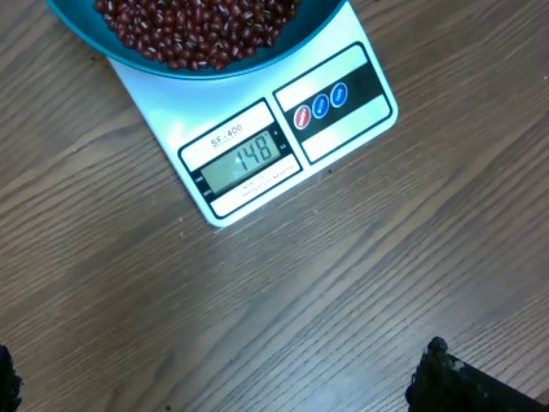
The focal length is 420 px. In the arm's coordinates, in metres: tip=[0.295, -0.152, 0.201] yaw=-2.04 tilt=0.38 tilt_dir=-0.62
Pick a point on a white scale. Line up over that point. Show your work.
White scale: at (251, 130)
Going straight down, the gripper lands at: (203, 244)
Offset right in the image ~ 0.031 m
Offset up in the image ~ 0.080 m
Image right, in the arm's axes = (cos(yaw), sin(yaw)) = (cos(-2.04), sin(-2.04)) = (-0.452, -0.892)
Image up, in the arm's axes = (-sin(yaw), cos(yaw)) = (0.892, -0.452)
Move = offset right * image right + offset up * image up = 0.031 * (-0.452, -0.892) + 0.080 * (0.892, -0.452) = (0.057, -0.064) m
Goal = tip + move = (0.295, -0.152) + (0.057, -0.064) = (0.352, -0.216) m
Length of the move = sqrt(0.057**2 + (-0.064)**2) = 0.086 m
Lined up before moving (within 0.02 m)? 0.086 >= 0.02, so no
